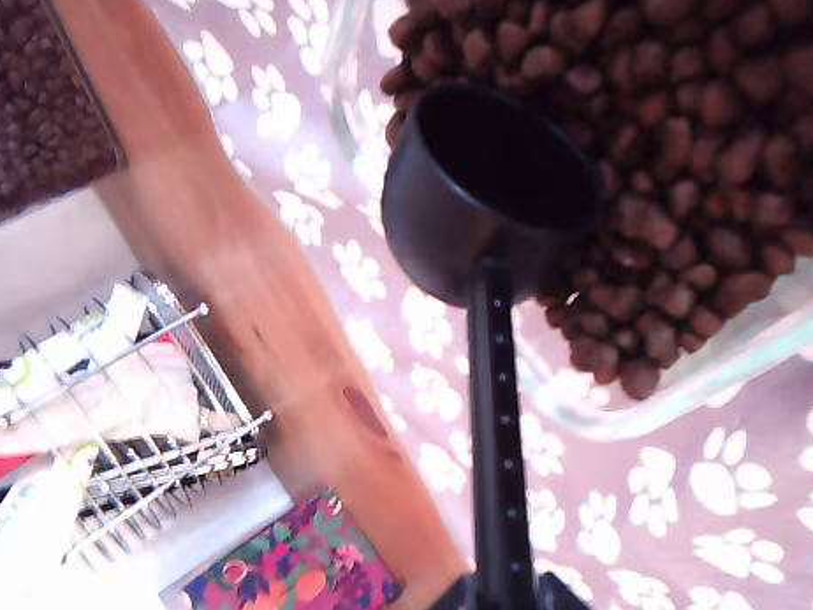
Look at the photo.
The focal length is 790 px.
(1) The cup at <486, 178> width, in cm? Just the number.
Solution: 4.1
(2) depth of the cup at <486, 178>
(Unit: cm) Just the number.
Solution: 17.5
